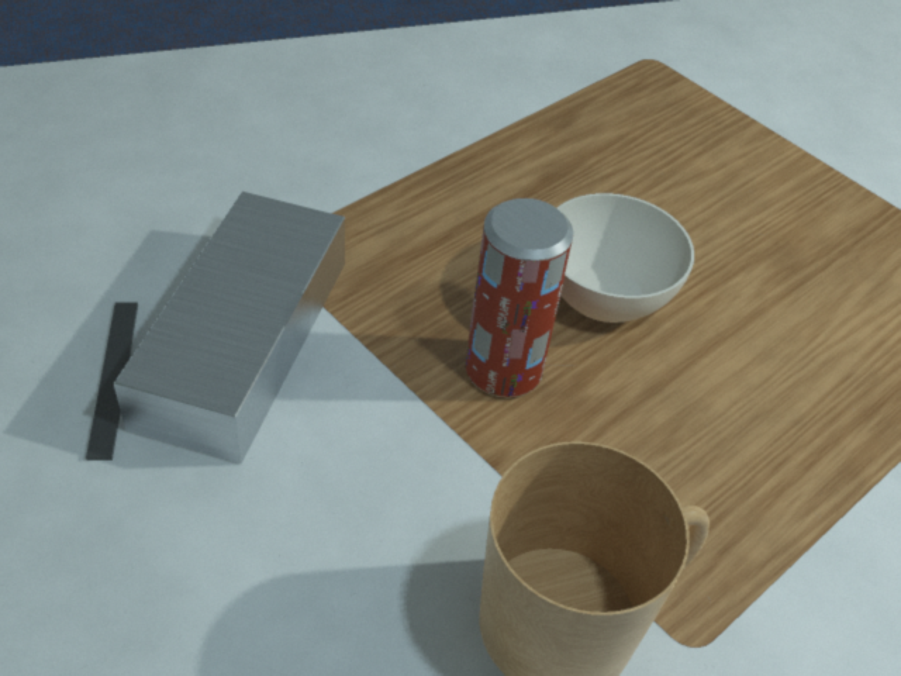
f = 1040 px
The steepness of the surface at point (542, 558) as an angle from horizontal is 0 degrees.
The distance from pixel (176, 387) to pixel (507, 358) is 20.3 cm.
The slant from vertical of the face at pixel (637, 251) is 35 degrees.
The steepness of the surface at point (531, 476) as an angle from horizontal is 88 degrees.
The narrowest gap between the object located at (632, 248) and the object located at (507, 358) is 2.8 cm.
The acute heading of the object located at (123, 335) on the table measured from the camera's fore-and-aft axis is 9 degrees.
